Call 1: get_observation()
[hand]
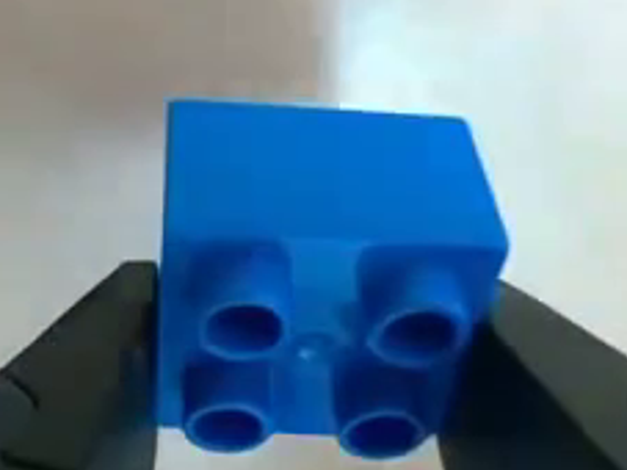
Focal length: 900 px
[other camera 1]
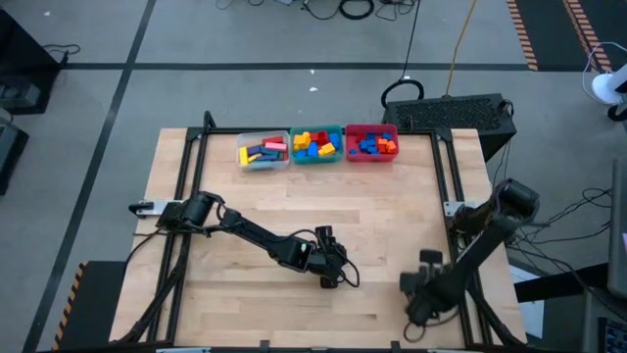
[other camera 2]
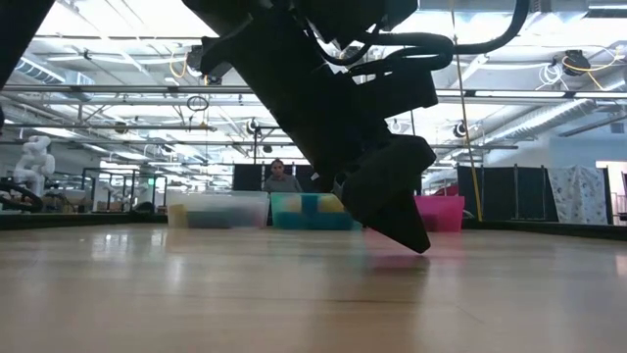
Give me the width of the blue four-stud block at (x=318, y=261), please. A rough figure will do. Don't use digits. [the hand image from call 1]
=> Three centimetres
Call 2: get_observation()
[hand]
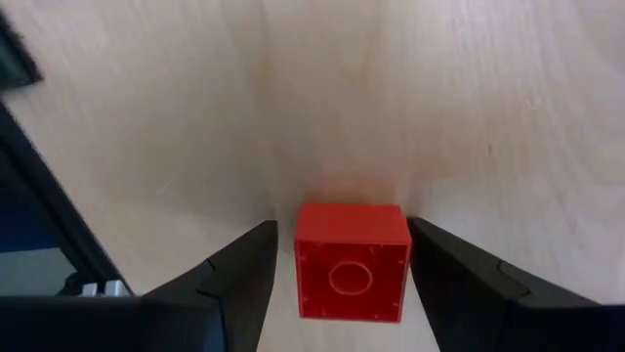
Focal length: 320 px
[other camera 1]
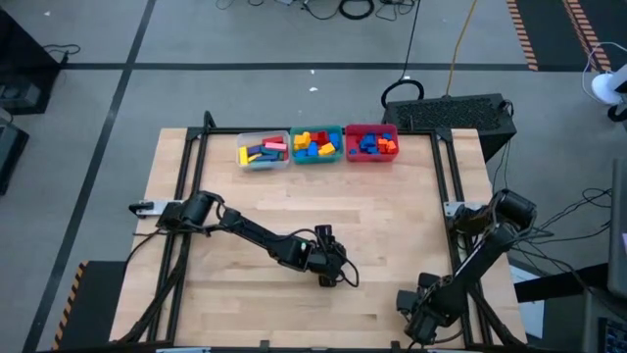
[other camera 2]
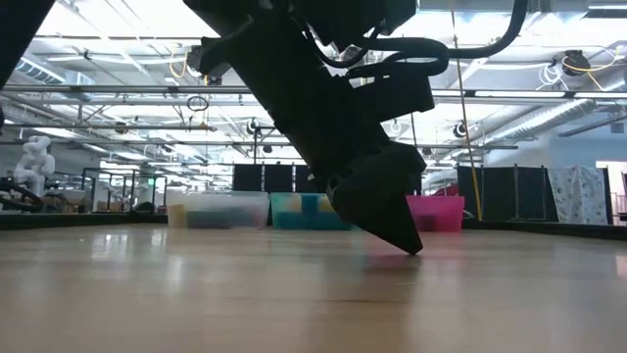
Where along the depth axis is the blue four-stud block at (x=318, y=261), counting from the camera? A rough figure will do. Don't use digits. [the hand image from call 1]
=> Eight centimetres
